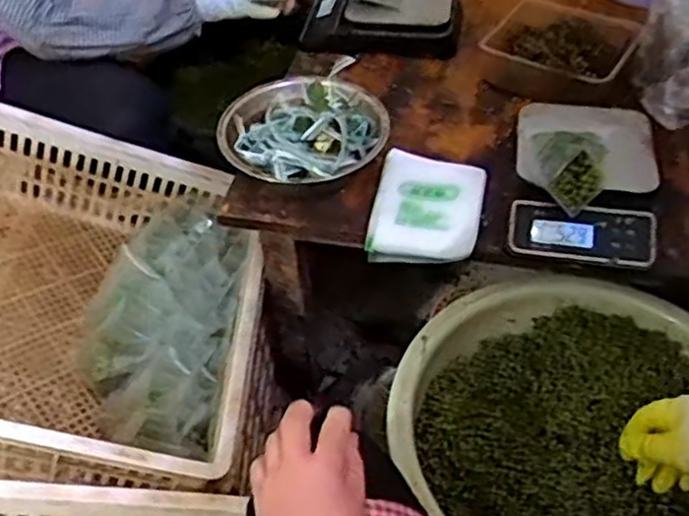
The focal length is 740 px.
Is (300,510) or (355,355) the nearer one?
(300,510)

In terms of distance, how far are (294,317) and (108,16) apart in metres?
0.466

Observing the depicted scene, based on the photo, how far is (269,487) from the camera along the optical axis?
50.4 centimetres

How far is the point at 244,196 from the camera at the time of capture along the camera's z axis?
2.727 feet

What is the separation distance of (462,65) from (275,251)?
0.354 metres

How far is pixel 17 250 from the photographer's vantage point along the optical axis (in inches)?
39.35

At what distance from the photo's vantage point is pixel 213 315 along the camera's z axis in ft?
2.988

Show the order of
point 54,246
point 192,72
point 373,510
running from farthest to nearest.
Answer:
point 192,72
point 54,246
point 373,510

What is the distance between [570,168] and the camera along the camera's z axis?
0.722 meters

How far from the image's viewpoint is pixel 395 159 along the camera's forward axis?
841 mm

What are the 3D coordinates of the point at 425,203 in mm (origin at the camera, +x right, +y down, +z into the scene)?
(89, -60, 804)

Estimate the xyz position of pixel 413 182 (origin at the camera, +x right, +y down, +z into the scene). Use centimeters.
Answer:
(7.8, -8.4, 82.4)

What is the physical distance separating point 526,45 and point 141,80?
51.7 centimetres

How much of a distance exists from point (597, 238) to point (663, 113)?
0.766 feet

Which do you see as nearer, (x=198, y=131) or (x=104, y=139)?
(x=104, y=139)

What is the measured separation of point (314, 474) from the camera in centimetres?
50.2

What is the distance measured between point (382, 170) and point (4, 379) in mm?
515

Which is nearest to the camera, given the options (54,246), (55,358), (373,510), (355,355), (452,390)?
(373,510)

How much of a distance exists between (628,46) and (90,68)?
707mm

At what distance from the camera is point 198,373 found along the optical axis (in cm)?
84.1

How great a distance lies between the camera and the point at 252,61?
1360 mm

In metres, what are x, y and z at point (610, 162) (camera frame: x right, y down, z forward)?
(0.268, -0.096, 0.741)

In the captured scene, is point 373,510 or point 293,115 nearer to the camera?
point 373,510
